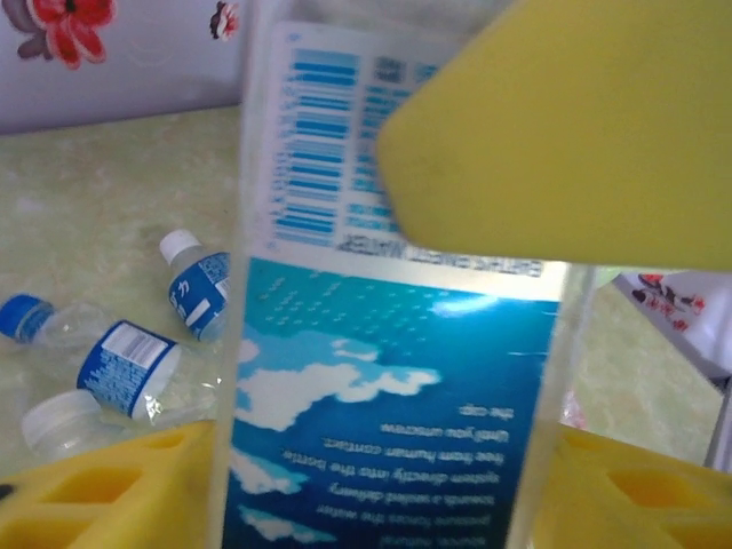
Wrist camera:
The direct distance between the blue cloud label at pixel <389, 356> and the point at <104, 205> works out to 43.5cm.
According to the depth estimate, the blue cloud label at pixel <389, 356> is 6.1cm from the camera.
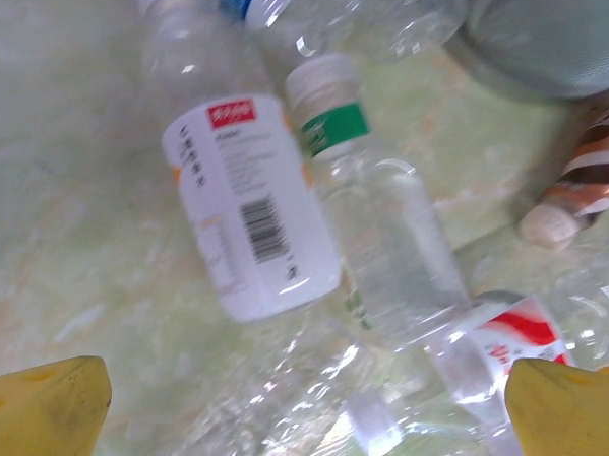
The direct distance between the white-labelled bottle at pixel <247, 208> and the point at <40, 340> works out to 14.0cm.
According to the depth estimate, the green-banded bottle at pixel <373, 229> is 20.9cm from the camera.
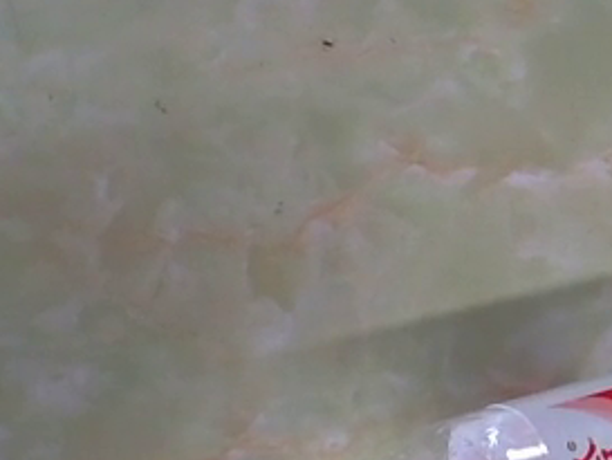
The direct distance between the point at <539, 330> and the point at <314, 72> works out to 9.8cm.
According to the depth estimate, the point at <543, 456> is 18.0cm from the camera.
